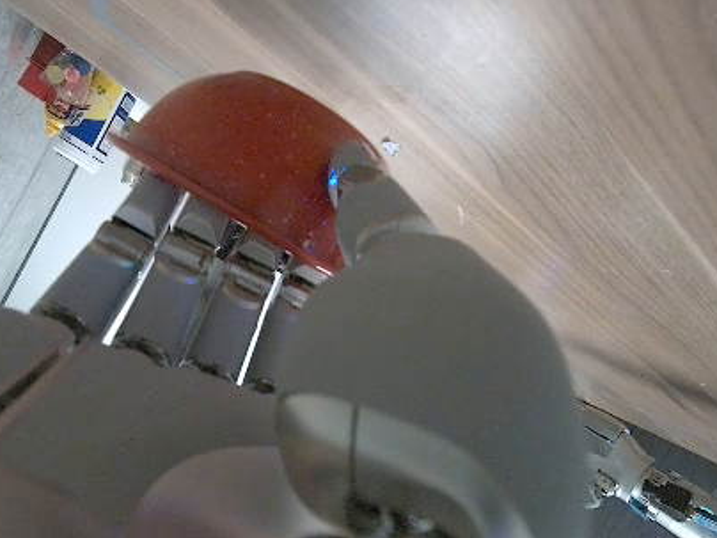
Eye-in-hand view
In this image, the depth of the point at (611, 474) is roughly 25.5 in.
The point at (70, 57) has a depth from the camera of 28.5 in.
Given the point at (622, 464) and the point at (503, 13), the farther one from the lens is the point at (622, 464).
Measured in 3D, the distance from the point at (540, 118) to the point at (503, 13) is 2.5 in.
